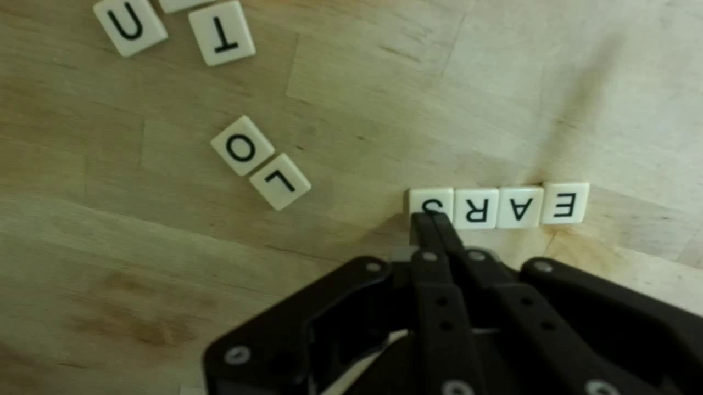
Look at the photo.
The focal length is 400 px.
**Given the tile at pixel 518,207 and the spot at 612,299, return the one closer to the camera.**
the spot at 612,299

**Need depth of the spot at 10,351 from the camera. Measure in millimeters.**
204 millimeters

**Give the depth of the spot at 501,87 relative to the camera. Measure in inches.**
6.1 inches

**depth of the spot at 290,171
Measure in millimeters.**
164 millimeters

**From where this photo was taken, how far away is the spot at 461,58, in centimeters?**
15.1 centimeters

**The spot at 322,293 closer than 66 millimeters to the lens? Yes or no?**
no

